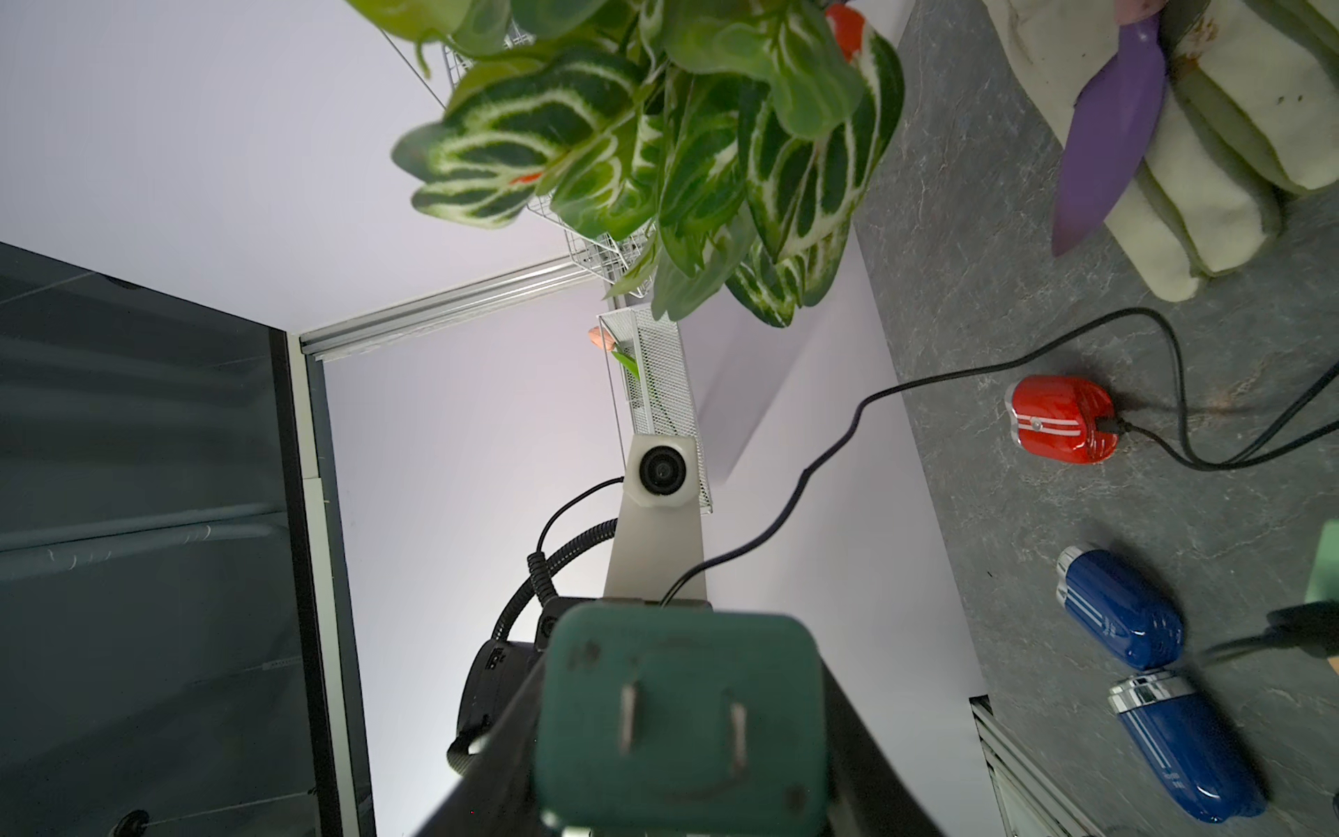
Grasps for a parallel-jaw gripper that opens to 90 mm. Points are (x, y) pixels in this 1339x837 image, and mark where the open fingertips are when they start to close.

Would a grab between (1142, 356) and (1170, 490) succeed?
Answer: No

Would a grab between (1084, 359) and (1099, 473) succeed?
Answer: Yes

